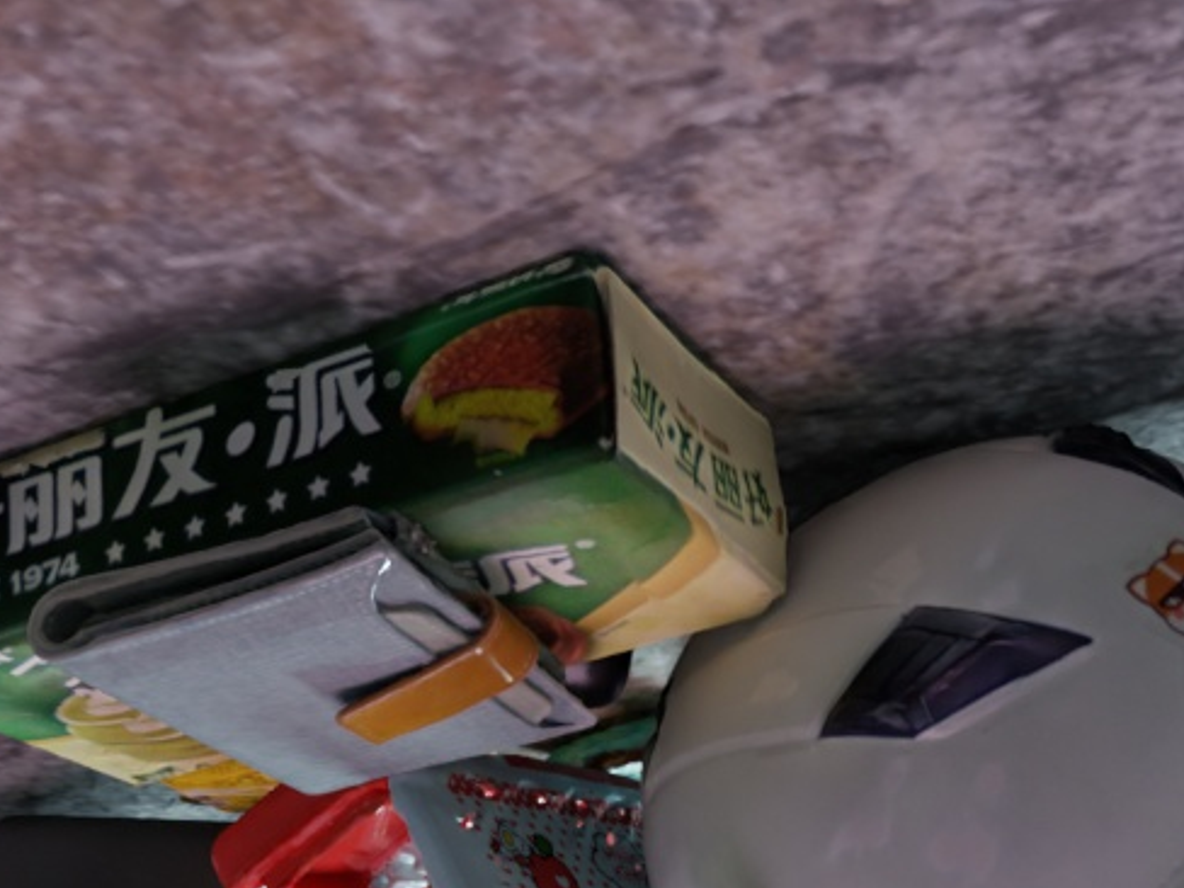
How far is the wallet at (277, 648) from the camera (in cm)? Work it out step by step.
Opposite edges: (31, 623), (594, 723)
Actual size ≈ 15.4 cm
Apparent size = √((594 − 31)² + (723 − 623)²) = 572 px
Focal length ≈ 2230 px
Distance = focal length × actual size ÷ apparent size = 2230 × 15.4 ÷ 572 = 60.0 cm
